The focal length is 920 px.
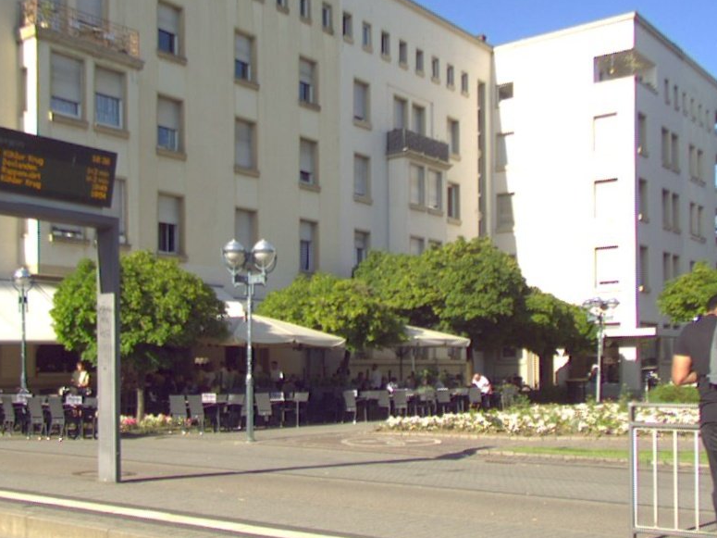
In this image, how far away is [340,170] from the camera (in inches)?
1588

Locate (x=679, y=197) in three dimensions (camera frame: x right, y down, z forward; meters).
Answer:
(17.44, -3.69, 53.85)

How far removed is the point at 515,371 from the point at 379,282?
631 inches

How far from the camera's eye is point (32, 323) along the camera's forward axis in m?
23.9

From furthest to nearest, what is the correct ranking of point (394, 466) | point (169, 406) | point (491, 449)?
point (169, 406) → point (491, 449) → point (394, 466)

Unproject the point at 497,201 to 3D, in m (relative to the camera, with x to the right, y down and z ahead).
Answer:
(7.40, -3.49, 52.00)

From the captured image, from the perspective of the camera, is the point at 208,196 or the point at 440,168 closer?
the point at 208,196

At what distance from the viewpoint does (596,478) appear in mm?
11936

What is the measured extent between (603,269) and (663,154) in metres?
8.41

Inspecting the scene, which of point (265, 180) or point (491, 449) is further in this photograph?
point (265, 180)

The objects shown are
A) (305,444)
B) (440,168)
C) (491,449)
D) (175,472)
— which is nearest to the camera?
(175,472)

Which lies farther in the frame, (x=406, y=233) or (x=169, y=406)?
(x=406, y=233)

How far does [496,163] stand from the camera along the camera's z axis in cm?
5219

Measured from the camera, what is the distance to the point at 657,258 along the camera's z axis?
50238 millimetres

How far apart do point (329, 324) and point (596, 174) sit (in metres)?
25.6

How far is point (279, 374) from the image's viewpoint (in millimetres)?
30480

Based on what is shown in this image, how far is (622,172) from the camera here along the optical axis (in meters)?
48.2

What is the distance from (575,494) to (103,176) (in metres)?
5.95

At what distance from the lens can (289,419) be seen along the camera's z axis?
88.1ft

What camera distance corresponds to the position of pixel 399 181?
43.0 metres

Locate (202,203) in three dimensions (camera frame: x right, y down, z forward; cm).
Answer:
(-561, -230, 3297)

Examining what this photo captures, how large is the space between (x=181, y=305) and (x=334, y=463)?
869 centimetres

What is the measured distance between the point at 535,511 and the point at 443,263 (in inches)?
1081
